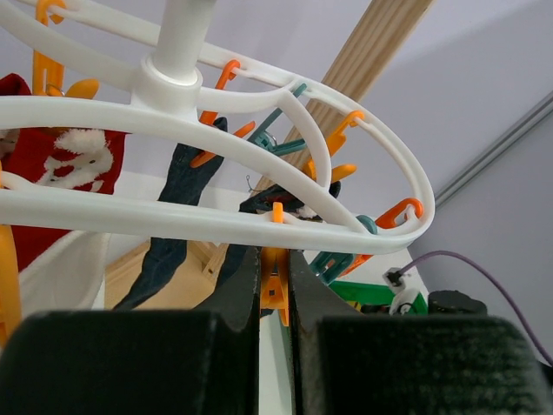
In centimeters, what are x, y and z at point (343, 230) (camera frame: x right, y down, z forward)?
(2.8, 0.9, 14.5)

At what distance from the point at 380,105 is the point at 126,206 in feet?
2.284

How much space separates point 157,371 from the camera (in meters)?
0.035

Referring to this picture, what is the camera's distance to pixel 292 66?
0.611 metres

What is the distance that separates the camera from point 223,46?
55.8 centimetres

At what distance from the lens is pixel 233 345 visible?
60 mm

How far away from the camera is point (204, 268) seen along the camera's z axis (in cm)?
65.1

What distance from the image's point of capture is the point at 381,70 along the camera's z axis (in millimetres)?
344

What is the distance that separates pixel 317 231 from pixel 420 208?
0.082 metres

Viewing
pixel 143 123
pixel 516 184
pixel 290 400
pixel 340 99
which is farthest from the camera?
pixel 516 184

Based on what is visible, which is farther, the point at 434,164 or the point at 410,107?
the point at 434,164

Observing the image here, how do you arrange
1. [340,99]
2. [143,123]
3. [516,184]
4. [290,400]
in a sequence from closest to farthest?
[143,123] → [340,99] → [290,400] → [516,184]

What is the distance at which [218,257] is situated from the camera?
61.4 cm

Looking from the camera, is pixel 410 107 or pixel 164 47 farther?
pixel 410 107

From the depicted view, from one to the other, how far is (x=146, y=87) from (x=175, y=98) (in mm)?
12

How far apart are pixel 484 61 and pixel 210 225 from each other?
0.772m

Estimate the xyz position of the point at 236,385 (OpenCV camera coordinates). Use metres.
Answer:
(-0.008, 0.035, 0.067)

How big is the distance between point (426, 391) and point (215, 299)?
6.7 cm

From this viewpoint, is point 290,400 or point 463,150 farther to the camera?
point 463,150

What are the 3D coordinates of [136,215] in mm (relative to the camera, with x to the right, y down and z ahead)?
(-44, 2, 108)

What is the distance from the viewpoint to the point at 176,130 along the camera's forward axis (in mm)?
140

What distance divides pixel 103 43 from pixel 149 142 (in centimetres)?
19.8

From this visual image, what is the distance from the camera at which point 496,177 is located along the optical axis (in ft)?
2.939
